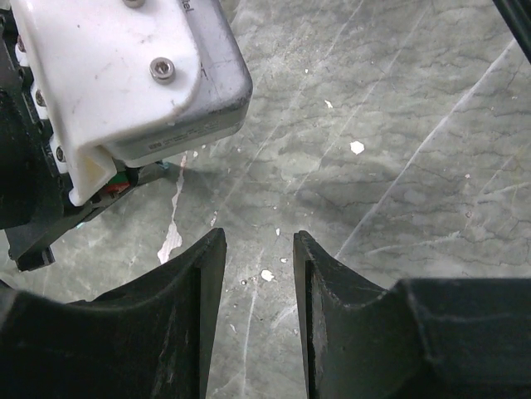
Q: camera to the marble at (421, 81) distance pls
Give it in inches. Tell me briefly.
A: Looking through the camera, the marble at (421, 81) is about 6.4 inches away.
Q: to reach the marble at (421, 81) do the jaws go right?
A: Yes
